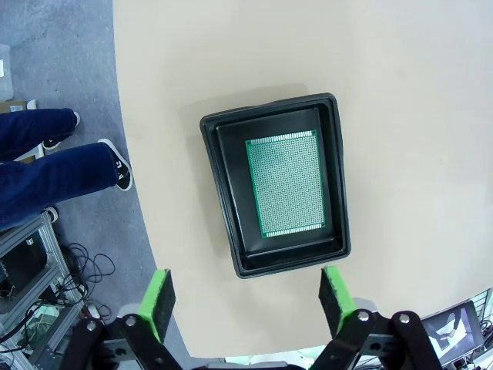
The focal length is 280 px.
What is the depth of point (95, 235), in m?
1.272
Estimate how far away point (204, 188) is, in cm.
31.5
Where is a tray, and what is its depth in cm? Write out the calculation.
Pixel: (217, 165)
Opposite edges: (218, 198), (343, 173)
Size in the image = sqrt((343 - 218)^2 + (198 - 173)^2) = 127 px
True size ≈ 13.4 cm
Depth = focal length * true size / size in the image = 280 * 13.4 / 127 = 29.5 cm
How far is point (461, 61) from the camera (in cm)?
26.6
